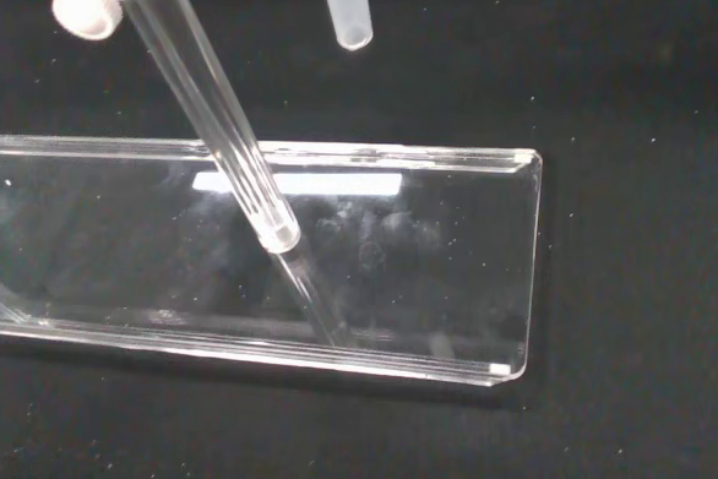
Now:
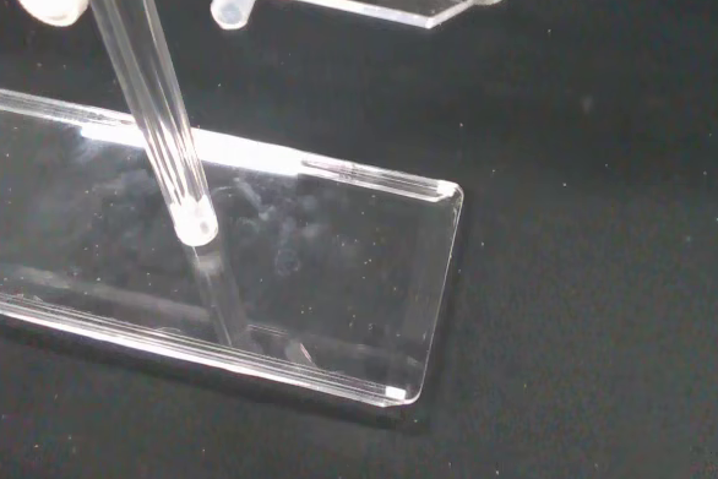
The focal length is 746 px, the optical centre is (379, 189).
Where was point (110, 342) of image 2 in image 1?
[215, 357]
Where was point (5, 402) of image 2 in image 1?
[123, 426]
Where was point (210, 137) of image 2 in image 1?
[283, 146]
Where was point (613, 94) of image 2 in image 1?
[688, 35]
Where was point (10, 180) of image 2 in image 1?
[104, 219]
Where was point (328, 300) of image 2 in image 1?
[418, 287]
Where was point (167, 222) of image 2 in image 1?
[252, 234]
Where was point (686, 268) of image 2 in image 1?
out of view
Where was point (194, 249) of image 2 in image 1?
[280, 256]
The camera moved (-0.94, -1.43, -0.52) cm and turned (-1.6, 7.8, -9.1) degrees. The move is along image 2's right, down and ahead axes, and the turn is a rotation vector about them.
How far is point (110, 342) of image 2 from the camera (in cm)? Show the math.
Match in image 1: (215, 357)
Lens distortion: small
With the camera's turn undone = (215, 357) rotated by (1.6, -7.8, 9.1) degrees = (82, 305)
Disparity in y = 305 - 342 = -37 px
Pixels from centre = 305 - 189 = 116 px
Depth = (focal length * move down - pixels from centre * move ahead) / disparity = (746 * (-1.43) - 116 * (-0.52)) / (-37) = (-1066.78 - (-60.32)) / (-37) = -1006.46 / (-37) = 27.2 cm
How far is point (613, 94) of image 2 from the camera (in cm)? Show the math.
Match in image 1: (688, 35)
Lens distortion: small
With the camera's turn undone = (688, 35) rotated by (1.6, -7.8, 9.1) degrees = (597, 62)
Disparity in y = 62 - 94 = -32 px
Pixels from centre = 62 - 189 = -127 px
Depth = (focal length * move down - pixels from centre * move ahead) / disparity = (746 * (-1.43) - (-127) * (-0.52)) / (-32) = (-1066.78 - 66.04) / (-32) = -1132.82 / (-32) = 35.4 cm
